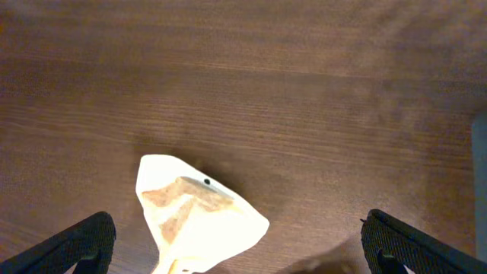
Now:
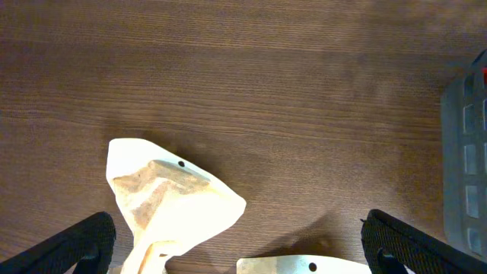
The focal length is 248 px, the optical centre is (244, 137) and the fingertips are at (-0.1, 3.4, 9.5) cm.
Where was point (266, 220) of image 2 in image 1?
[288, 241]
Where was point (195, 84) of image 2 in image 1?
[223, 104]
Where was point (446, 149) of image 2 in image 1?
[477, 179]
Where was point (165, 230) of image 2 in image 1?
[190, 246]
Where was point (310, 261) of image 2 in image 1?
out of view
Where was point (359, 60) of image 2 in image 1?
[384, 86]
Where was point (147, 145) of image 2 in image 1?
[175, 162]
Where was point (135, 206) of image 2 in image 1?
[162, 221]
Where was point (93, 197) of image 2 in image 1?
[122, 209]
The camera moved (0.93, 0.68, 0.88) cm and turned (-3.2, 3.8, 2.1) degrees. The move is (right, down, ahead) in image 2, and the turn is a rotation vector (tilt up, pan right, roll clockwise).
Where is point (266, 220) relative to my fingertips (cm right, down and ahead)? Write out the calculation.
Same point in image 1: (288, 241)
Lens distortion: small
With the camera's turn undone = (288, 241) rotated by (3.2, -3.8, -2.1) degrees = (274, 223)
Disparity in x = 274 - 266 = 8 px, too small to triangulate
Depth: about 26.7 cm
Right of the camera = (x - centre x) * depth / focal length = (266 - 244) * 26.7 / 248 = 2.4 cm
Down from the camera = (y - centre y) * depth / focal length = (220 - 137) * 26.7 / 248 = 8.9 cm
Offset = (right, down, depth) - fingertips = (2.4, 8.9, 26.7) - (-0.1, 3.4, 9.5) = (2.5, 5.5, 17.2) cm
If I closed now, would that point be between the fingertips? no
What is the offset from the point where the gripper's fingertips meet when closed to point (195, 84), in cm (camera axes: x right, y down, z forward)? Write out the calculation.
Same point in image 1: (223, 104)
Lens distortion: small, but there's too little parallax to triangulate reliably
Depth: about 29.5 cm
Right of the camera = (x - centre x) * depth / focal length = (195 - 244) * 29.5 / 248 = -5.8 cm
Down from the camera = (y - centre y) * depth / focal length = (84 - 137) * 29.5 / 248 = -6.3 cm
Offset = (right, down, depth) - fingertips = (-5.8, -6.3, 29.5) - (-0.1, 3.4, 9.5) = (-5.7, -9.7, 20.0) cm
If I closed now, would that point be between the fingertips? no
